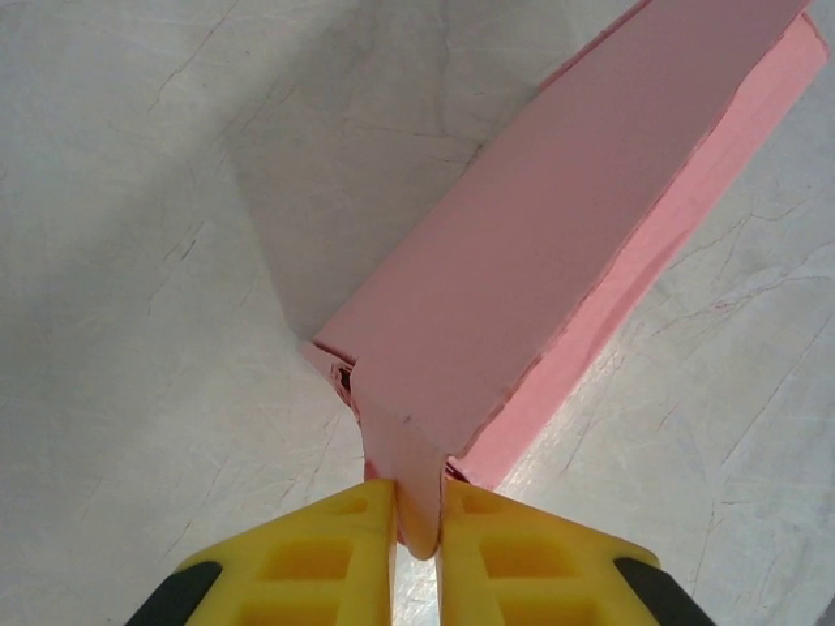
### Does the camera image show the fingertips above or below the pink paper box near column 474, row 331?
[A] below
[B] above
[A]

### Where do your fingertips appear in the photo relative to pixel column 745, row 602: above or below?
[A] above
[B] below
[A]

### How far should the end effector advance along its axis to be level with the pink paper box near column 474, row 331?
0.5 centimeters

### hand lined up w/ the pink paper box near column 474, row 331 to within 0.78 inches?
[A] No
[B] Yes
[A]

